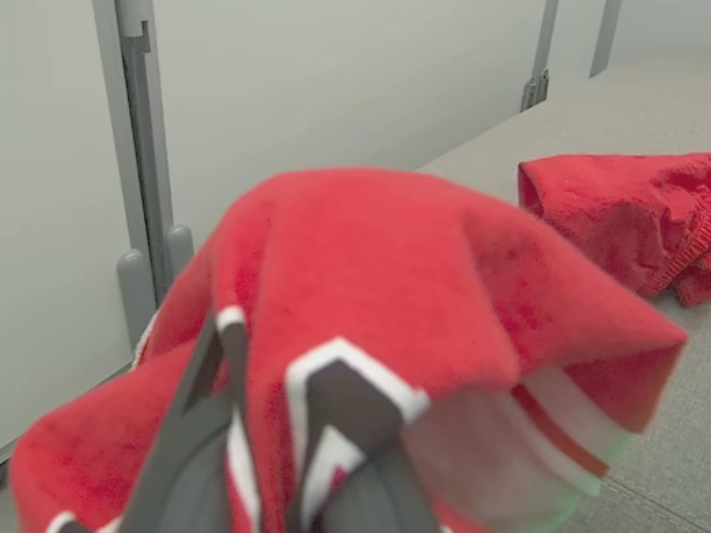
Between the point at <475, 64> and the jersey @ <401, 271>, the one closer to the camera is the jersey @ <401, 271>.
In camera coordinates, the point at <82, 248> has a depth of 73.1 cm.
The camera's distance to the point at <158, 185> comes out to 79.8 cm.
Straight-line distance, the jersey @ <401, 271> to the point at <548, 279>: 2.7 cm.
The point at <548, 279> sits 9.7 cm from the camera.
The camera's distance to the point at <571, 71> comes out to 159.7 cm.
